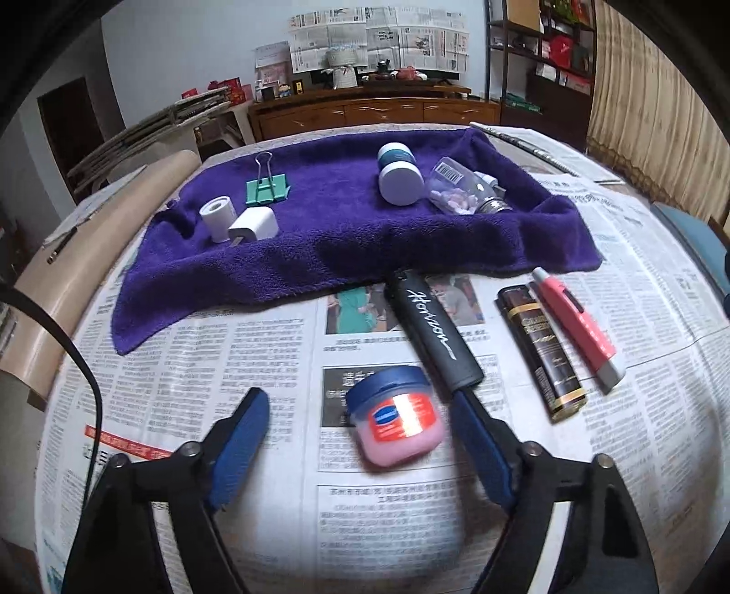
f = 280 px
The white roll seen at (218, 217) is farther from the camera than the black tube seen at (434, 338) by 7 cm.
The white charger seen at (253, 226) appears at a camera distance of 17 cm.
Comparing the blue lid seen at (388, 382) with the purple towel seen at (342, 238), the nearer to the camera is the blue lid.
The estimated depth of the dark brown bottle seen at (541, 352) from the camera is 12 cm.
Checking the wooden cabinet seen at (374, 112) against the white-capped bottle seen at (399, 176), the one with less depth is the white-capped bottle.
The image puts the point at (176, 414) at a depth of 12 cm.
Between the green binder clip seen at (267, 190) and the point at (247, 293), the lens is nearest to the point at (247, 293).
